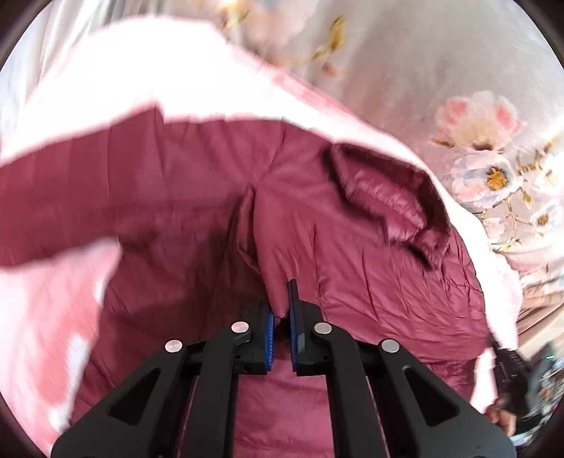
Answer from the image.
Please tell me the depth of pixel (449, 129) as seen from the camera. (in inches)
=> 11.5in
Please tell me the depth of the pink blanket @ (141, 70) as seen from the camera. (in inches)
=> 7.2in
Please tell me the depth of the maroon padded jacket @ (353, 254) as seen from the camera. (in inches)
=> 8.2in
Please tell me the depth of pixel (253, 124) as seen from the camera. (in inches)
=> 9.7in
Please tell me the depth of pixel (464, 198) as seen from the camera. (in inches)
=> 16.7in
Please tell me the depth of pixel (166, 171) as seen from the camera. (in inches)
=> 6.8in
